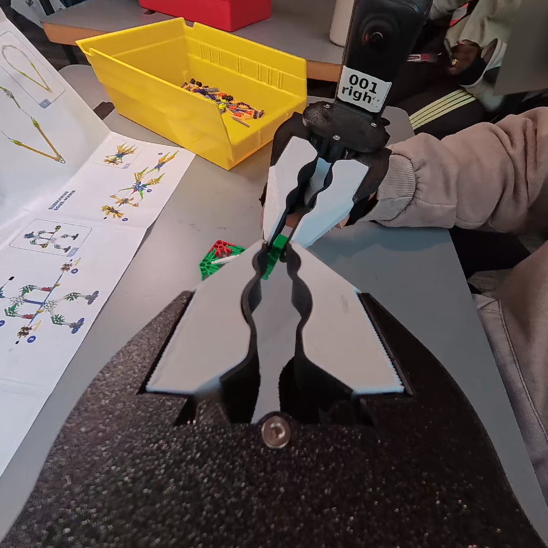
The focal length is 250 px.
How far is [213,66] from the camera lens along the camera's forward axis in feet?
1.647

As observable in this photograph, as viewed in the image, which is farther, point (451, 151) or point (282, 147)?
point (451, 151)

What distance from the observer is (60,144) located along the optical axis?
1.179 ft

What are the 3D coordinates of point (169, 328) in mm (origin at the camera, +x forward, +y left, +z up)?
(82, 33, -17)

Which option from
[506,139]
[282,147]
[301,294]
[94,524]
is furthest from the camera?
[506,139]

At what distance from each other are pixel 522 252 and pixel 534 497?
323 millimetres

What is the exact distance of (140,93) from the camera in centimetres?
38.8

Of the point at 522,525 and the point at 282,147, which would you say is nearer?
the point at 522,525

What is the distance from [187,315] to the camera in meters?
0.087

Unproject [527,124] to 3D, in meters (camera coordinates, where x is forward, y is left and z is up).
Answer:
(0.291, -0.300, 0.178)

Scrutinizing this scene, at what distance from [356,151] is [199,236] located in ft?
0.690

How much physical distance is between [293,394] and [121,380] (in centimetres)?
19.2

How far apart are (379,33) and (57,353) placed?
1.186 feet

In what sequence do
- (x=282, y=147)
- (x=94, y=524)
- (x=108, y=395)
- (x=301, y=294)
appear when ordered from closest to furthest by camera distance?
(x=94, y=524) < (x=108, y=395) < (x=301, y=294) < (x=282, y=147)

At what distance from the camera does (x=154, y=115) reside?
410mm

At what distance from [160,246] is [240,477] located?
0.309m

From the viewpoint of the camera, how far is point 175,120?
0.385m

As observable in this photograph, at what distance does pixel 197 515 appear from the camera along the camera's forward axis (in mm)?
42

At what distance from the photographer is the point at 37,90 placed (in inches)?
13.13

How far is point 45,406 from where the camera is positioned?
219 mm

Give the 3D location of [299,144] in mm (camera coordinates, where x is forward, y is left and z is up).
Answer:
(196, -20, 101)

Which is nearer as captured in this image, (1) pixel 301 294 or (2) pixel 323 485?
(2) pixel 323 485

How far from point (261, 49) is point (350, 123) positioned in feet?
1.158
